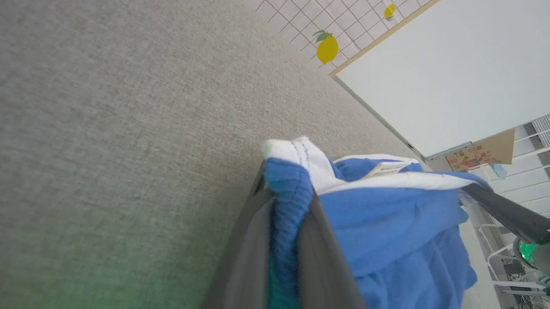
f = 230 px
When you look at this photo, can you tell me which of the two, the spot at pixel <208, 276> or the spot at pixel <32, 180>, is positioned farther away from the camera that took it? The spot at pixel <208, 276>.
How far is the spot at pixel <384, 145> from me, looking through this camera? Round it. ~12 inches.
Need to know how much deeper the spot at pixel <503, 139> is than the spot at pixel <65, 246>. Round it. ~82 inches.
Tell me the distance from the viewpoint to the spot at pixel <34, 83>. Round it. ~3 inches.
Let me know the depth of the spot at pixel <168, 82>. Round it. ~4 inches.
